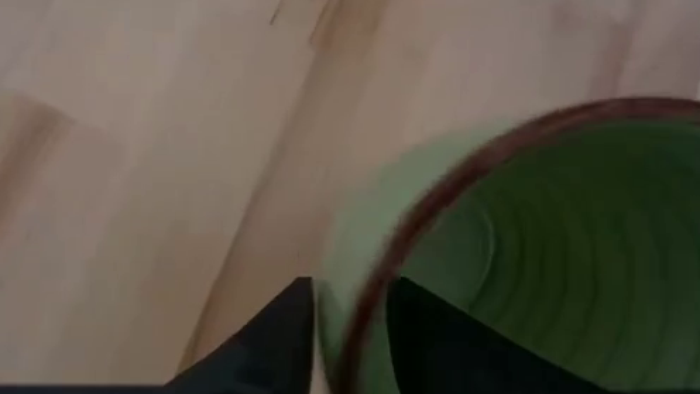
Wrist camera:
* **tip-to-green mug offset:** 6.2 cm right, then 1.2 cm up, then 2.5 cm forward
